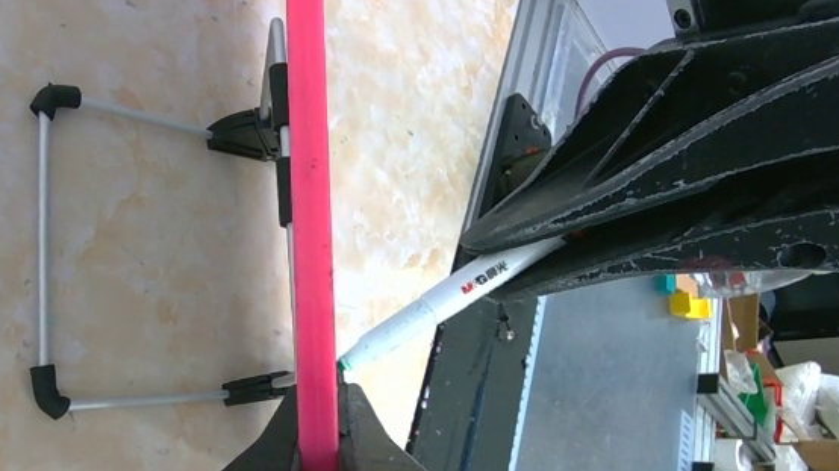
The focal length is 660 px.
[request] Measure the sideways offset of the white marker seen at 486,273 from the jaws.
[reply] right 4.6cm
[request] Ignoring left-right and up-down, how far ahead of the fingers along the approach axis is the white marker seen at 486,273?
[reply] 4.7cm
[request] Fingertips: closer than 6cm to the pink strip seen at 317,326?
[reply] yep
